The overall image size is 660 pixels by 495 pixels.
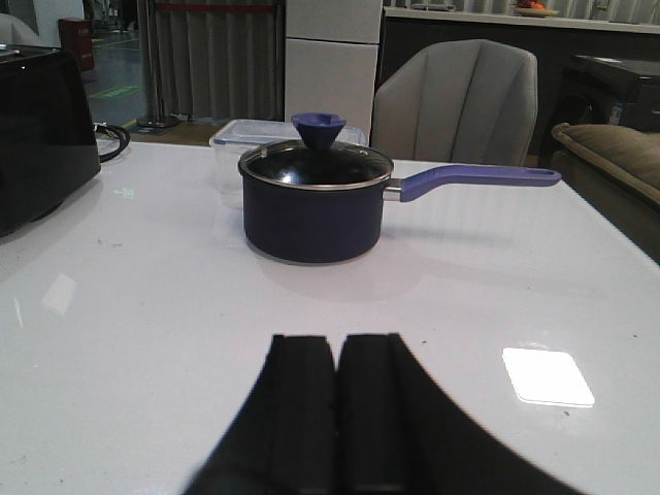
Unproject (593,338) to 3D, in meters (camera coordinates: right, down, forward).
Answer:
(0.234, 0.090, 0.449)

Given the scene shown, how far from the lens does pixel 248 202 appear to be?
21.59 inches

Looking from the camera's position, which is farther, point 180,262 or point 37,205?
point 37,205

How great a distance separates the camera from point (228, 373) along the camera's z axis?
378 millimetres

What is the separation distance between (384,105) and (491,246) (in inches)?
40.02

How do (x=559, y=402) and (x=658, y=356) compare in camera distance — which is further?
(x=658, y=356)

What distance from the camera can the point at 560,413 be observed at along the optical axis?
363 mm

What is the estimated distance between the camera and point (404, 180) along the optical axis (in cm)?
56.9

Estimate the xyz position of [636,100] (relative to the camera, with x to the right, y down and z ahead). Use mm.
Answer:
(1016, -443, 1679)

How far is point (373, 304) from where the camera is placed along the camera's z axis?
1.560ft

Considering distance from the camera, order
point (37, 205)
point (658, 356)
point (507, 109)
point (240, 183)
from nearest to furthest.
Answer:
point (658, 356)
point (37, 205)
point (240, 183)
point (507, 109)

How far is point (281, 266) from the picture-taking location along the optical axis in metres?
0.530

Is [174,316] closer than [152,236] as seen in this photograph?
Yes

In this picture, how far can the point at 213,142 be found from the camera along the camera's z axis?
67.9 centimetres

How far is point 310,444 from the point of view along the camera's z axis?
0.078m

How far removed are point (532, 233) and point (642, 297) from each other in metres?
0.157

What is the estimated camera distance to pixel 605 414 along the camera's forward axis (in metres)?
0.364

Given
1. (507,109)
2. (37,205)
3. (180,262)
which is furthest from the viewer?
(507,109)

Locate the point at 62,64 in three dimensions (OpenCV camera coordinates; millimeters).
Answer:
(-315, -204, 611)

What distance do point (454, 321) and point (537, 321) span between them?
7.8cm

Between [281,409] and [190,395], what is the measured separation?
29.5cm

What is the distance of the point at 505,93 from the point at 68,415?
139.3cm

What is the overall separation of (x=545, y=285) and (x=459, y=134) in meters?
1.115
